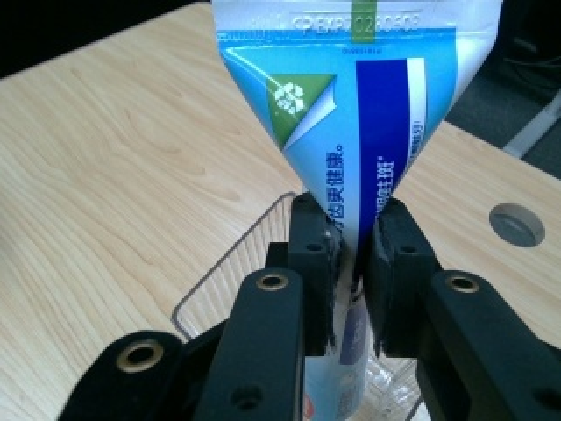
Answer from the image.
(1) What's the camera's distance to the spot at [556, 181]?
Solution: Depth: 36.0 cm.
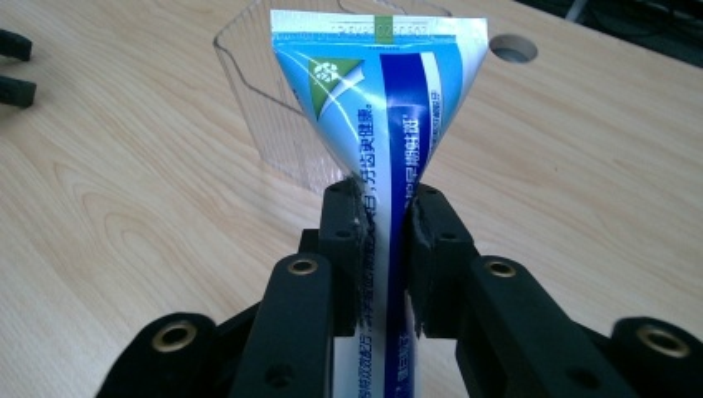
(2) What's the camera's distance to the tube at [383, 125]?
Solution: Depth: 8.4 cm.
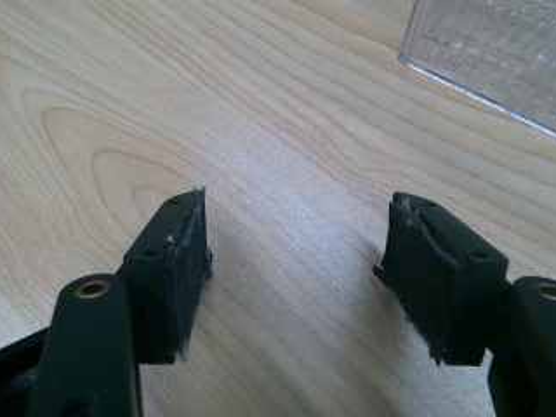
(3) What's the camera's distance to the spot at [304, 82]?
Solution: Depth: 14.4 cm.
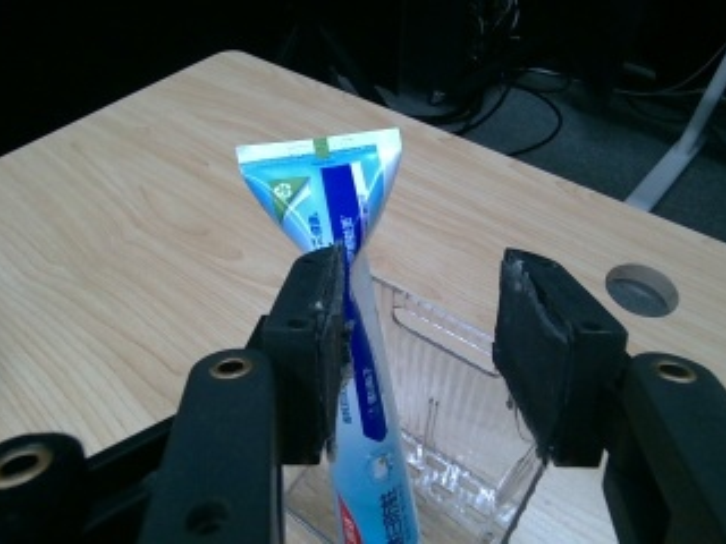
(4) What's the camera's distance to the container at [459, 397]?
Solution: Depth: 22.7 cm.
